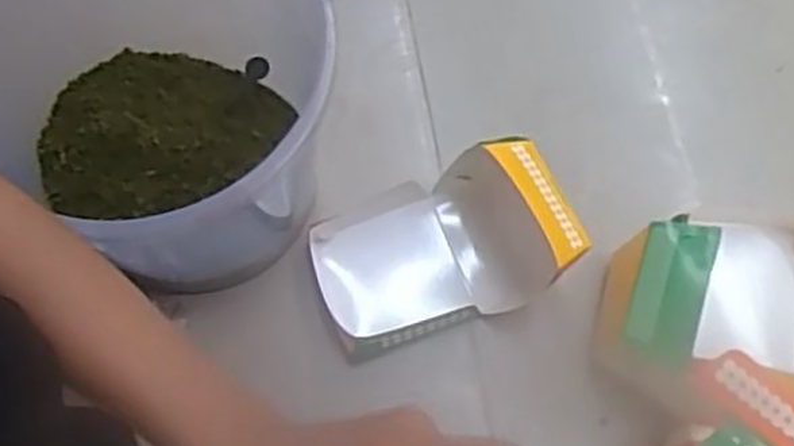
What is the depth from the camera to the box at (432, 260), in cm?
68.8
